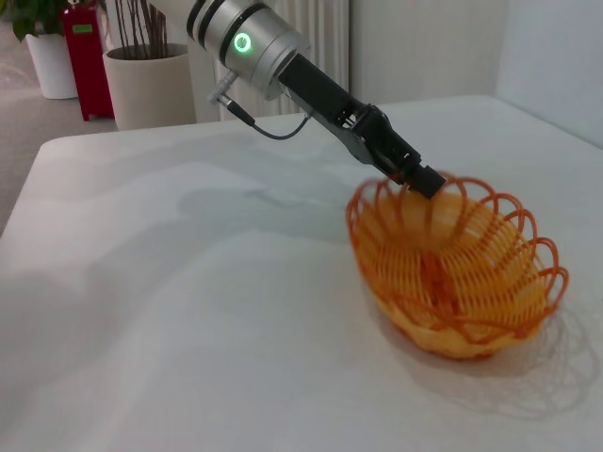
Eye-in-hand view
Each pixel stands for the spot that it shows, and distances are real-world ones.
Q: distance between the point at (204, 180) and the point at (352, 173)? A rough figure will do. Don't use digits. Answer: Six inches
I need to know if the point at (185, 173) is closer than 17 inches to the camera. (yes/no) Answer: No
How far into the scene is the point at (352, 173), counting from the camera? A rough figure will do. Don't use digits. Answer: Twenty-two inches
